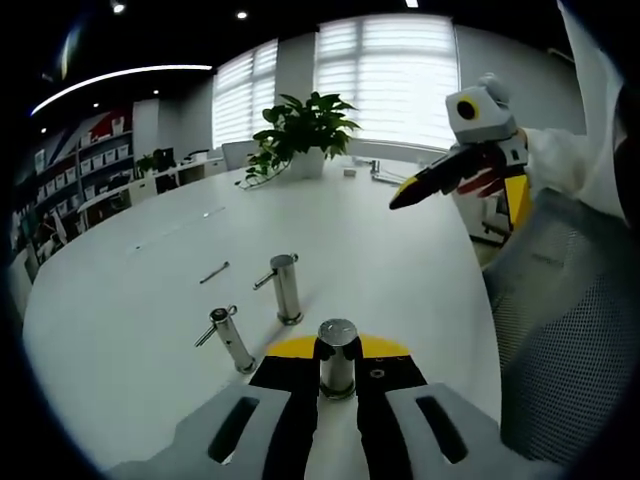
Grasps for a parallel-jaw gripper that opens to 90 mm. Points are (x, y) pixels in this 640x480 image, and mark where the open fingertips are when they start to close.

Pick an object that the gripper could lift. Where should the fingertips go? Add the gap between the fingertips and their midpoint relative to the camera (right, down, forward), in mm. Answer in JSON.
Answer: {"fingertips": [[249, 291], [321, 296]], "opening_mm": 64, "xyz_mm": [-42, 42, 172]}

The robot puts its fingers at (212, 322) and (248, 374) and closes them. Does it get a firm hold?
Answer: Yes

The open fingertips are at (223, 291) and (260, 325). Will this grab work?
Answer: No

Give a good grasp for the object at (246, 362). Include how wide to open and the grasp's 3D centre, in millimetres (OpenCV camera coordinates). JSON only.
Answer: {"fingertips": [[211, 340], [254, 347]], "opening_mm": 35, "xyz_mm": [-72, 70, 124]}

